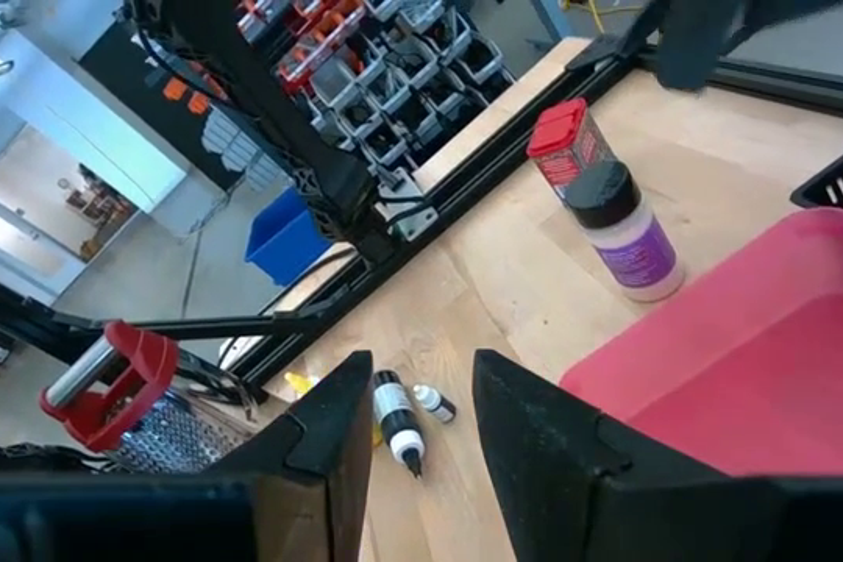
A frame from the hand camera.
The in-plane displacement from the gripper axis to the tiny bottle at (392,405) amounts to 8 mm to the right and 211 mm down.
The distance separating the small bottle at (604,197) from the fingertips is 274 mm.
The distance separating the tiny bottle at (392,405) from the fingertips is 366 mm.
